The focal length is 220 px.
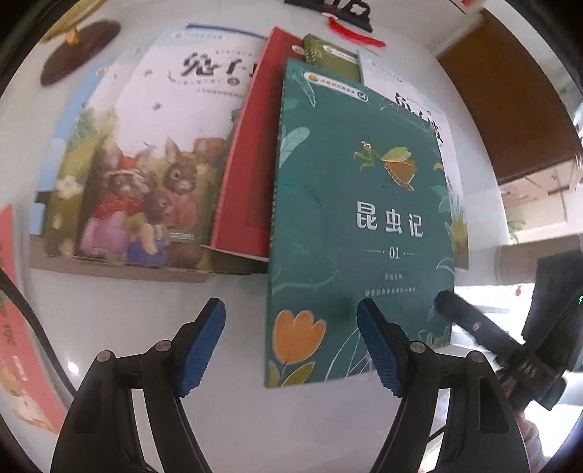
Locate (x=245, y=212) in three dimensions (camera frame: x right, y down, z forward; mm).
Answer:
(-26, -16, 124)

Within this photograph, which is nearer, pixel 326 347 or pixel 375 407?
pixel 326 347

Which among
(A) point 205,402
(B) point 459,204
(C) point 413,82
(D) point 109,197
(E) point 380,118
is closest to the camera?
(D) point 109,197

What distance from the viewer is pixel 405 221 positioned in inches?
6.07

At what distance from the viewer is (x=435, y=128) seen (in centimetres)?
21.4

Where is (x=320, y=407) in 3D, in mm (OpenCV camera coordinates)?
(26, 146, 153)

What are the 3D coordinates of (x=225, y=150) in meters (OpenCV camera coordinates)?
(-0.043, -0.060, 0.135)

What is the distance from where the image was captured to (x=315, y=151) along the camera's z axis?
0.443ft

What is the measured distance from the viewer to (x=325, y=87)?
14.6 centimetres

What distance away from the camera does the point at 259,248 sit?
0.125 metres

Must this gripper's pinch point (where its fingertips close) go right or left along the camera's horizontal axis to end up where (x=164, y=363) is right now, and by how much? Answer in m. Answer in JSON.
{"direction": "left", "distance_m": 0.047}

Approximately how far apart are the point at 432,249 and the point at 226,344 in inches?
7.11

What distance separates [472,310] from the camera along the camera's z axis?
0.122 m

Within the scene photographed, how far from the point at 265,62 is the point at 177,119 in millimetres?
87

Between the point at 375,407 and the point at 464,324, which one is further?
the point at 375,407

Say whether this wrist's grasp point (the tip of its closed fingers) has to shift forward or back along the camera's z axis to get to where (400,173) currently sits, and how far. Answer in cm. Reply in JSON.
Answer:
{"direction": "forward", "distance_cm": 2.9}

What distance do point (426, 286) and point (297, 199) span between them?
0.127 meters

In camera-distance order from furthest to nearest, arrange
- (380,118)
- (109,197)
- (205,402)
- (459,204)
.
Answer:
(459,204), (380,118), (205,402), (109,197)

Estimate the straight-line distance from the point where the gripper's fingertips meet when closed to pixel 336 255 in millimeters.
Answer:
38

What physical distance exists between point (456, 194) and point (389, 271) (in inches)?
6.57

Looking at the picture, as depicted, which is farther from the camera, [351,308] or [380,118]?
[380,118]

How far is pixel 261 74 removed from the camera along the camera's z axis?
0.138 metres

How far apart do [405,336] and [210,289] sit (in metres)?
0.122

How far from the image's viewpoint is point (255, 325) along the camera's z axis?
0.487 ft

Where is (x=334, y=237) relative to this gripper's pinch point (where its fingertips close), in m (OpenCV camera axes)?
(0.027, -0.036, 0.001)

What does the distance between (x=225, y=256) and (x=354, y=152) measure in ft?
0.369

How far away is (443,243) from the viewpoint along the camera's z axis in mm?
170
